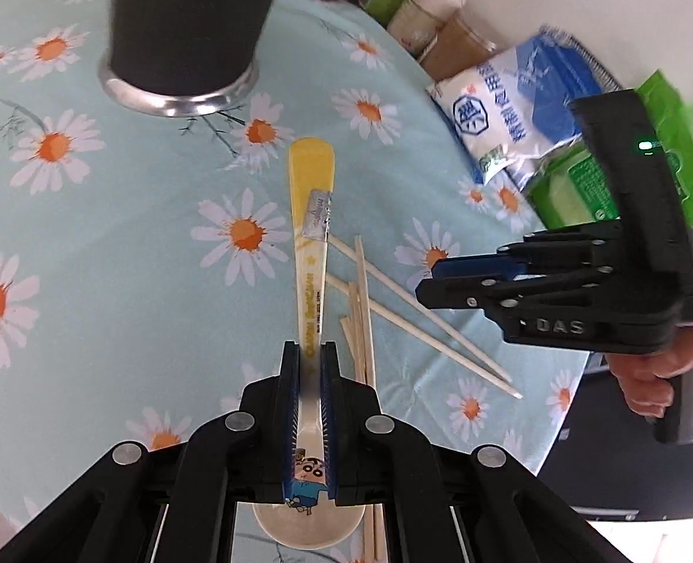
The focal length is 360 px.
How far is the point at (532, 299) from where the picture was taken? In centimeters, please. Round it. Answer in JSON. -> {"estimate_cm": 15}
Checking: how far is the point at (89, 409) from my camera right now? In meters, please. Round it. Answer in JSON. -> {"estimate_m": 0.13}
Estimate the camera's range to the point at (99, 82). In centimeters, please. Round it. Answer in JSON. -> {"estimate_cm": 17}
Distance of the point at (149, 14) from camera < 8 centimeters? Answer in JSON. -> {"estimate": false}
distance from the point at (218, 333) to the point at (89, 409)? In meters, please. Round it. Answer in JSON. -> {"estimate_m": 0.08}
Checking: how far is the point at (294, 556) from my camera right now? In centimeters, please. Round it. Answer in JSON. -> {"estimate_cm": 15}
